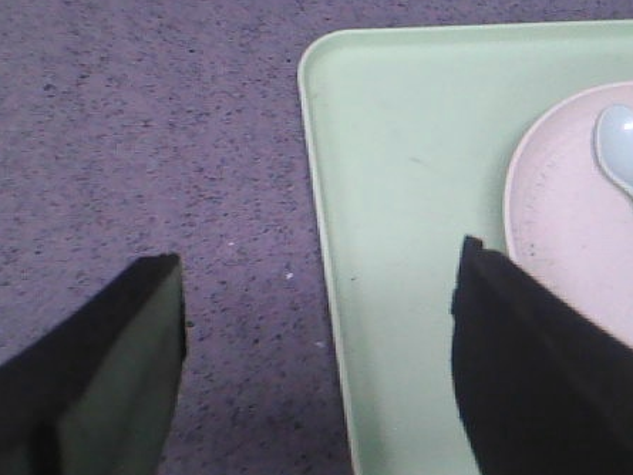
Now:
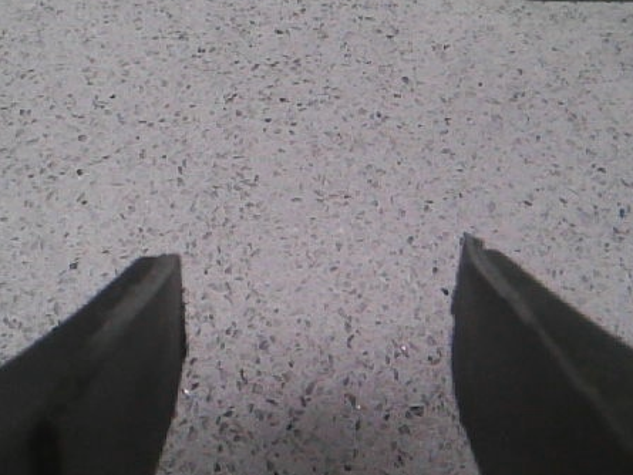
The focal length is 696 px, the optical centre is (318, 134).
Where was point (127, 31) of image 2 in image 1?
out of view
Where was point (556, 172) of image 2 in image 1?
out of view
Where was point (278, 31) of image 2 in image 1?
out of view
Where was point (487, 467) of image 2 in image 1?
on the gripper
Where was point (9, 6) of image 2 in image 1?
out of view
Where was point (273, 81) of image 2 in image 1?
out of view
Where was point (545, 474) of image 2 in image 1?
on the gripper
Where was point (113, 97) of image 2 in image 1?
out of view
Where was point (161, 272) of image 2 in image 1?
on the gripper
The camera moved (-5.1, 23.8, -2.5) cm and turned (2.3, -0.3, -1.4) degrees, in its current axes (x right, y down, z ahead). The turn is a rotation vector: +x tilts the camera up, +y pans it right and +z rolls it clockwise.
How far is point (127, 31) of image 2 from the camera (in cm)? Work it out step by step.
Same point in image 1: out of view, so can't triangulate
Depth ≈ 26.6 cm
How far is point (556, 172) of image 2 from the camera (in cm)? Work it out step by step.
Same point in image 1: out of view, so can't triangulate
Depth ≈ 25.0 cm
